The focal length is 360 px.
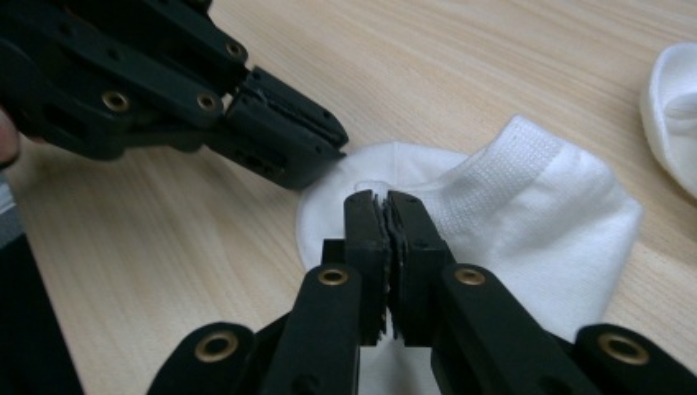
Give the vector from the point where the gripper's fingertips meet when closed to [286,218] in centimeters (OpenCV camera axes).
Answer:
(-3.2, 0.2, 2.6)

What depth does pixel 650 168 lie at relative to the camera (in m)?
0.131

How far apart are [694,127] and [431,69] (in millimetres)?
102

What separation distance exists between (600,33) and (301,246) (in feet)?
0.557

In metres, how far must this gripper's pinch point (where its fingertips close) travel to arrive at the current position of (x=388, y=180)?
0.022

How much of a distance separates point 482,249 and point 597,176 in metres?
0.041

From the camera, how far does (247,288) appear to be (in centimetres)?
12.7

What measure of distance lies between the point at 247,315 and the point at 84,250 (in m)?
0.077

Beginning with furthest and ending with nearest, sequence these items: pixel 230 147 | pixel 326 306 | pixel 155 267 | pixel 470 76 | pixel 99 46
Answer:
pixel 470 76
pixel 155 267
pixel 230 147
pixel 99 46
pixel 326 306

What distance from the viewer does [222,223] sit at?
141mm

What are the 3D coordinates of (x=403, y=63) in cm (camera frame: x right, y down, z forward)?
(2.7, -6.5, 17.3)

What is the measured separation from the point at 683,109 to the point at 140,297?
208 millimetres

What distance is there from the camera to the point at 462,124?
5.93 inches

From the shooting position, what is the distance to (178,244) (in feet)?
0.455

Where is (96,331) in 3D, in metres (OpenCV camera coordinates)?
(-0.089, 0.048, 0.126)

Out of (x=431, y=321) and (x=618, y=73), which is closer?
(x=431, y=321)

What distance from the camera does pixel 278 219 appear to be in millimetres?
139

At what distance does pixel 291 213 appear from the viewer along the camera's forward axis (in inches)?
5.49

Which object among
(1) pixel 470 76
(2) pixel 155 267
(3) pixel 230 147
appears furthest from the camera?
(1) pixel 470 76

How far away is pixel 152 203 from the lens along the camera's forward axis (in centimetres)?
15.0

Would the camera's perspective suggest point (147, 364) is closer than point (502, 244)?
No

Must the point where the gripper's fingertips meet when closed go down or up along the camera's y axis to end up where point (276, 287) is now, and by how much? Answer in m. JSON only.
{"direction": "down", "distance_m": 0.025}

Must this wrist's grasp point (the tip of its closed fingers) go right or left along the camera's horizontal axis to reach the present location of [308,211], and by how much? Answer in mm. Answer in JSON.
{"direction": "left", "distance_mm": 23}

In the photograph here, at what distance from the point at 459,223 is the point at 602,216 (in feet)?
0.163

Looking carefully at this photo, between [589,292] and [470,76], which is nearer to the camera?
[589,292]

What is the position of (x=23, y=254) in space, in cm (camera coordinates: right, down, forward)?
(-19.0, 3.4, 20.8)

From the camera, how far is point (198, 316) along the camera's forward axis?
0.406 ft
